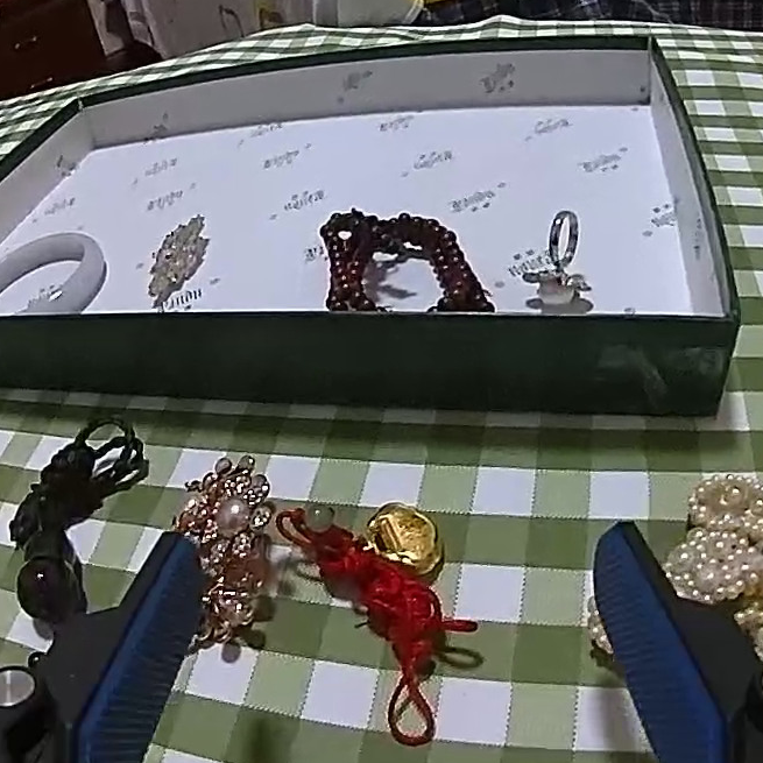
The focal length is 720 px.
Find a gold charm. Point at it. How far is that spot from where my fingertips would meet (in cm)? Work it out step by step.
Where the fingertips would meet: at (398, 562), depth ≈ 12.9 cm
Gold charm: at (401, 530), depth ≈ 16.4 cm
Forward = object depth − fingertip depth = 16.4 − 12.9 = 3.5 cm
Right of the fingertips ≈ 0.1 cm
Down from the fingertips ≈ 0.2 cm
Distance = √(forward² + right² + down²) = √(3.5² + 0.1² + 0.2²) = 3.5 cm
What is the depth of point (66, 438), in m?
0.217
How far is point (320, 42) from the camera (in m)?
0.500
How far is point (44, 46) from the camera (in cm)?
186.4
